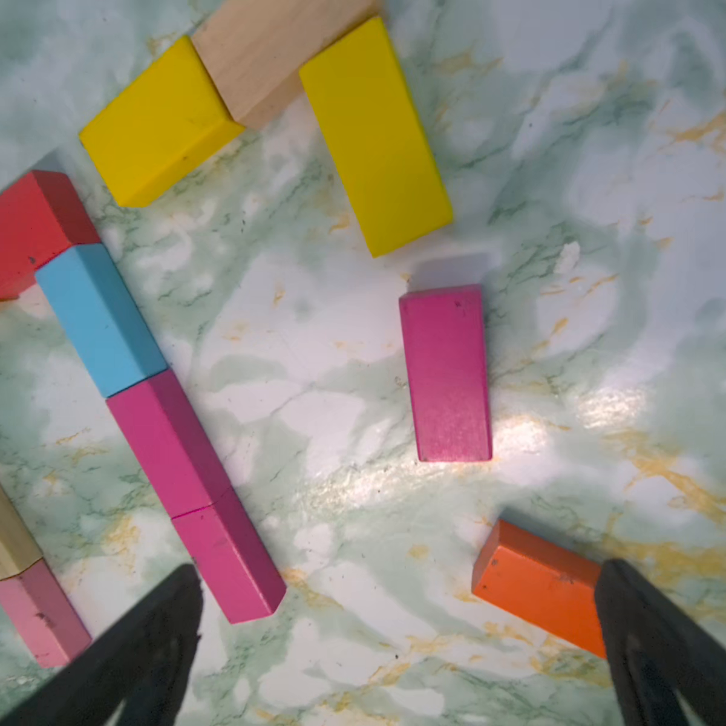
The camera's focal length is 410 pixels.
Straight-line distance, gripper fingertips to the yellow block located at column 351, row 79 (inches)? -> 5.3 inches.
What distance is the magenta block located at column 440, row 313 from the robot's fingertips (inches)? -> 3.2 inches.
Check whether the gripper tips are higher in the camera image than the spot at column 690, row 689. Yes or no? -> Yes.
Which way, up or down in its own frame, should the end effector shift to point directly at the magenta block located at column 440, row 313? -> Up.
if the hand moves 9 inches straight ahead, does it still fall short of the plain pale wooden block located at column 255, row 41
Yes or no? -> No.
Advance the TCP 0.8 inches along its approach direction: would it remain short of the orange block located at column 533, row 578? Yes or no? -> Yes.
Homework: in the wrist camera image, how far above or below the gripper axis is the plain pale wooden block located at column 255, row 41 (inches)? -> Up: 4.5 inches.
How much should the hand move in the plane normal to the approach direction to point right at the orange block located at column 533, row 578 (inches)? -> Right: 2.2 inches, then down: 2.2 inches.
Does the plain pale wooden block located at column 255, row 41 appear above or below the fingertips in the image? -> Above.
